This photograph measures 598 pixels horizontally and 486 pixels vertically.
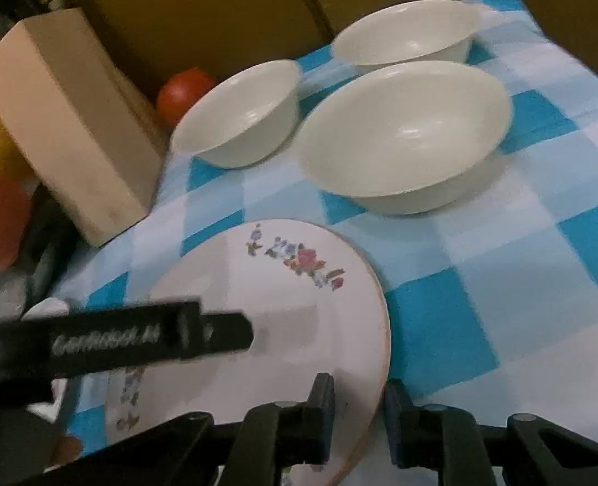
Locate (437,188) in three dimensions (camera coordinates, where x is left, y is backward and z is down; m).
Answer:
(-0.062, -0.178, -0.025)

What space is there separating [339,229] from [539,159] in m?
0.124

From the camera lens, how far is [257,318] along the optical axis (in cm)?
21.6

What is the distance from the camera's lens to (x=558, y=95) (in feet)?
0.745

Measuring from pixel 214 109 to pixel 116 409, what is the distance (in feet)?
0.844

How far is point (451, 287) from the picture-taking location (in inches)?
7.15

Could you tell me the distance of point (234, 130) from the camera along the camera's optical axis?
1.163ft

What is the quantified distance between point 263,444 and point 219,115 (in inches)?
12.72

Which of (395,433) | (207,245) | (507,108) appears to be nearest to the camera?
(395,433)

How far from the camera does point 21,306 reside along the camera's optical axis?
1.138ft

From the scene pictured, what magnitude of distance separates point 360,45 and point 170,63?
0.225 metres

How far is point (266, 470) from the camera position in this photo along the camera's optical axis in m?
0.065

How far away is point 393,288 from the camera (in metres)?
0.197

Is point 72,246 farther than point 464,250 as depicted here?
Yes

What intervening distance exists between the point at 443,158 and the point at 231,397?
6.96 inches

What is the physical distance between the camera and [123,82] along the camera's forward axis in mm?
385

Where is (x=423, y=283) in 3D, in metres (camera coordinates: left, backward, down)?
(-0.059, -0.190, 0.019)

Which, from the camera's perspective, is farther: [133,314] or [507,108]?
[507,108]

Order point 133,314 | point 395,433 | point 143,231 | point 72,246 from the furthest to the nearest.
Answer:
point 72,246, point 143,231, point 133,314, point 395,433

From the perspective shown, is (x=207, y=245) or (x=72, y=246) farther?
(x=72, y=246)

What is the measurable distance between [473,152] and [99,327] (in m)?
0.195

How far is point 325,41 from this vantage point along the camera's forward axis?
42.5cm

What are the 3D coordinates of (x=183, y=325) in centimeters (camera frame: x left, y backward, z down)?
(4.4, -14.8, 3.0)
